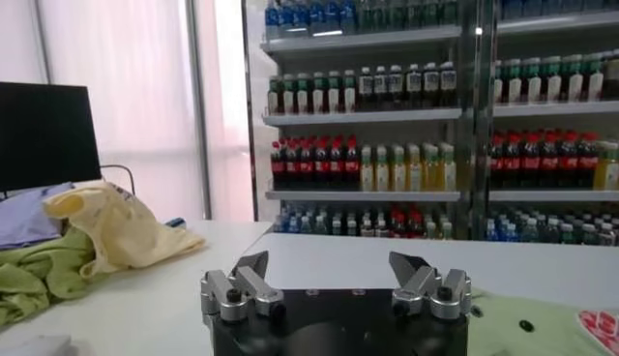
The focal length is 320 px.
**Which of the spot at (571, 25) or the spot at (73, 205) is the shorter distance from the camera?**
In this photo, of the spot at (571, 25) and the spot at (73, 205), the one closer to the camera is the spot at (73, 205).

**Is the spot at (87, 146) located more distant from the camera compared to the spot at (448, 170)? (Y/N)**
N

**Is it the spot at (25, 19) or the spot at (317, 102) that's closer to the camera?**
Of the spot at (25, 19) and the spot at (317, 102), nearest the camera position is the spot at (317, 102).

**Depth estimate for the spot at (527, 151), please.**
The depth at the spot at (527, 151) is 1.35 m.

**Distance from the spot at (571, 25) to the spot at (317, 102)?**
Measured point to point, the spot at (317, 102) and the spot at (571, 25) are 1.06 m apart.

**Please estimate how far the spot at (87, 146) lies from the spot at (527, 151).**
The segment joining the spot at (87, 146) and the spot at (527, 151) has a length of 1.73 m.

